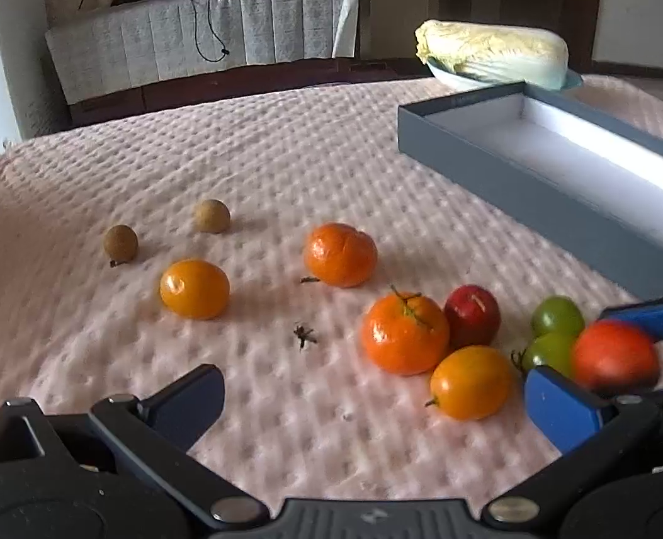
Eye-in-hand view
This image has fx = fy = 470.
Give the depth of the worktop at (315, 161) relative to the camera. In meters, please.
0.40 meters
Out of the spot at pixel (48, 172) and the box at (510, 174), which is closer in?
the box at (510, 174)
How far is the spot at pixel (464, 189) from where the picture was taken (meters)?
0.35 meters
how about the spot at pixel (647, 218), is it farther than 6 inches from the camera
yep
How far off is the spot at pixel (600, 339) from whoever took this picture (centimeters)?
15 centimeters
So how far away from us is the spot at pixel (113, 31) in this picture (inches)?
58 inches
